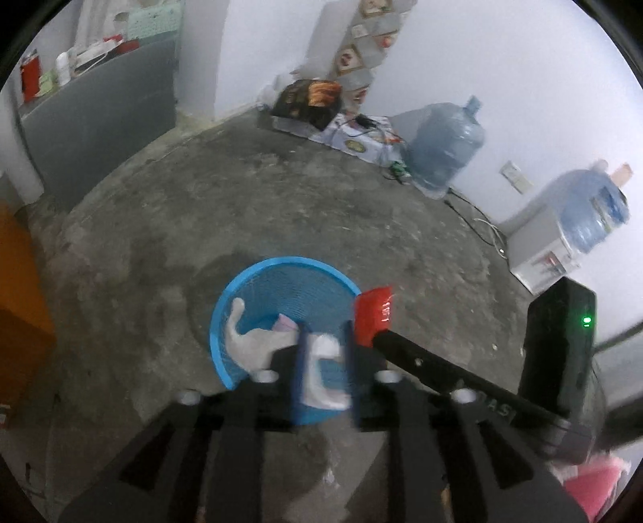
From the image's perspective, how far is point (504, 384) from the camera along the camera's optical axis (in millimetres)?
688

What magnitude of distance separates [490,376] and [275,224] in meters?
0.90

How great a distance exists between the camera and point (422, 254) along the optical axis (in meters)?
0.81

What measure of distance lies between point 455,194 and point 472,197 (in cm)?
11.1

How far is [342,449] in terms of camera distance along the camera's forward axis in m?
0.47

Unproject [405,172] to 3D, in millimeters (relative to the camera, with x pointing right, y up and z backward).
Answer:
(350, 416, -935)

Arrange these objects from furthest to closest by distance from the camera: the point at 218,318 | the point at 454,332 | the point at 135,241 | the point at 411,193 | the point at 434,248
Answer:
the point at 411,193, the point at 434,248, the point at 454,332, the point at 135,241, the point at 218,318

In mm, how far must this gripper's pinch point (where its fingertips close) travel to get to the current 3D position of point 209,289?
489

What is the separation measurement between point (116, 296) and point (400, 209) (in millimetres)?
951

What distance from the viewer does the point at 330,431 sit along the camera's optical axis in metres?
0.48

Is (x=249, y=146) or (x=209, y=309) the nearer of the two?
(x=209, y=309)

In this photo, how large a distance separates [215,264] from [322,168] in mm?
519

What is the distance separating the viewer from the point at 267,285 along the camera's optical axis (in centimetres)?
41.8

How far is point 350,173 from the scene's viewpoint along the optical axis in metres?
0.88

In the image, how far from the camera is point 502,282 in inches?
36.51

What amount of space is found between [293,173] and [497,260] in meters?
1.00

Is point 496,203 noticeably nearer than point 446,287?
No

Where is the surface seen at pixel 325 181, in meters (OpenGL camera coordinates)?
(0.013, 0.311, -0.816)

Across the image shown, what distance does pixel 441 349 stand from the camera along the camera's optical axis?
2.182 feet

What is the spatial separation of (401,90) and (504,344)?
116.9cm

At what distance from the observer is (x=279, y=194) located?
2.390 ft

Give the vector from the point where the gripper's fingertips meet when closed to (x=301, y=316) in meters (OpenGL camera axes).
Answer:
(-0.042, -0.056, -0.369)

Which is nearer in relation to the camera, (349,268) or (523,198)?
(349,268)

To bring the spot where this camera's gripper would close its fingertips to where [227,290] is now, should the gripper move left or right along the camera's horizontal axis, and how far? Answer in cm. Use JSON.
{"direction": "left", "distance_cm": 13.5}

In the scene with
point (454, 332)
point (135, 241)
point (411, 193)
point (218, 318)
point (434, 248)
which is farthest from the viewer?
point (411, 193)

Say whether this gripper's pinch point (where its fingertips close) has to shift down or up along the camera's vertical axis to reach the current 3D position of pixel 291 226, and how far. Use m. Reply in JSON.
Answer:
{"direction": "up", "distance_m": 0.164}

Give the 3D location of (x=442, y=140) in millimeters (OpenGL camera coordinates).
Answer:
(479, 523, -798)
